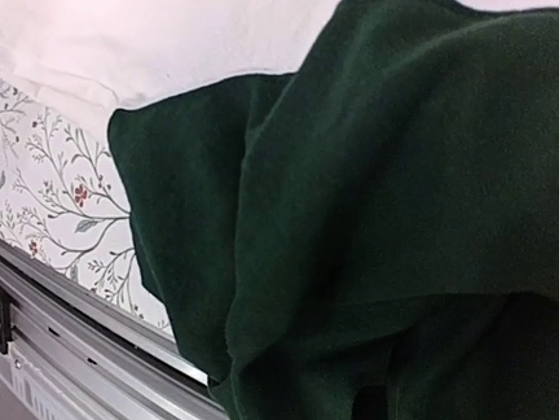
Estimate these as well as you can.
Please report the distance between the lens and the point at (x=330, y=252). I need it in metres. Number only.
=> 0.122
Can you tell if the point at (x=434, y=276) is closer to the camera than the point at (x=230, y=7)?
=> Yes
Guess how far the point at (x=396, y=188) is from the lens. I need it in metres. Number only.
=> 0.113
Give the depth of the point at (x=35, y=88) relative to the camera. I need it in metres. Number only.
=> 0.249
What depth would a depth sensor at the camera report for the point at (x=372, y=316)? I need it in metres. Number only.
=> 0.132
